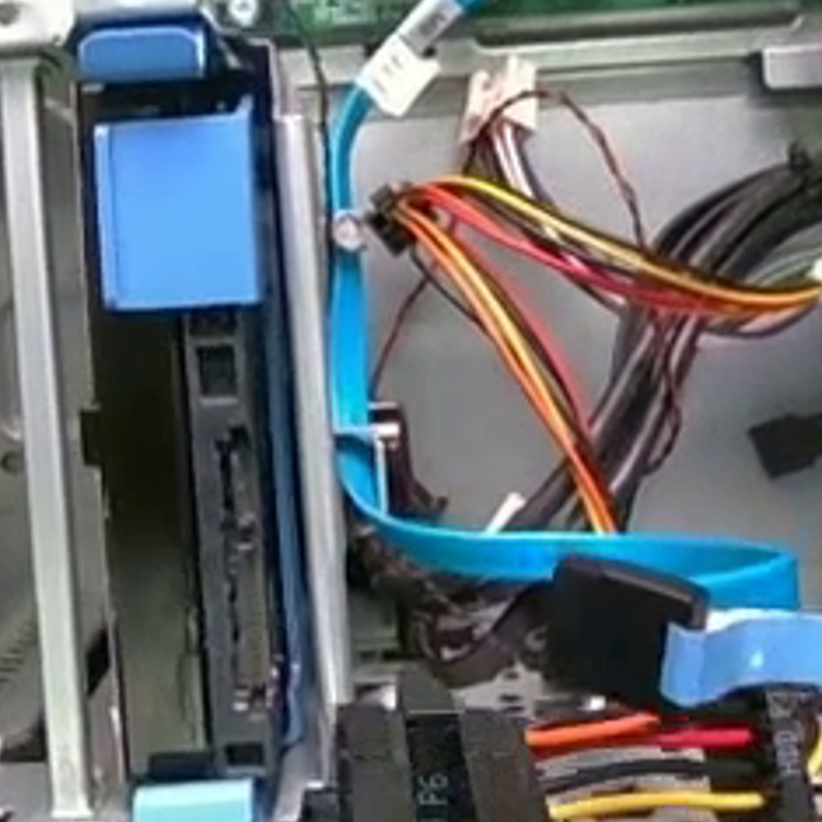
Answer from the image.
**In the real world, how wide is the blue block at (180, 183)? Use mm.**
22 millimetres

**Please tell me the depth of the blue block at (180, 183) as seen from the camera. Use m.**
0.194 metres

